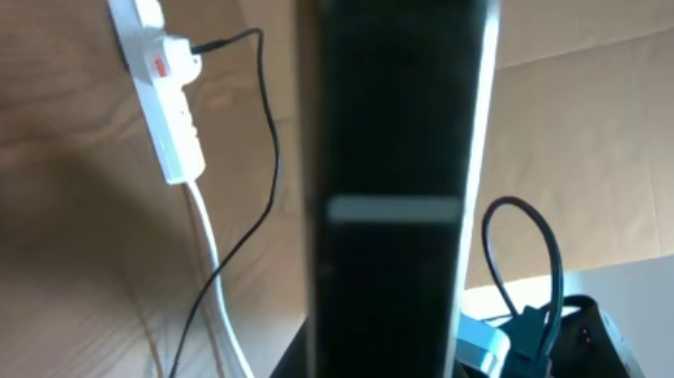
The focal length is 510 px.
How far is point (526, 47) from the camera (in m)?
0.901
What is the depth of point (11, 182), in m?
0.343
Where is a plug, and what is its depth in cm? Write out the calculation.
Position in the image: (167, 67)
Endpoints: (135, 91), (202, 69)
Apparent span = √((202 - 135)² + (91 - 69)²) = 71 px
Real span ≈ 7.1 cm
Depth = focal length · real span / apparent span = 510 · 7.1 / 71 = 51.0 cm
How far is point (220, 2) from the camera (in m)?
0.849
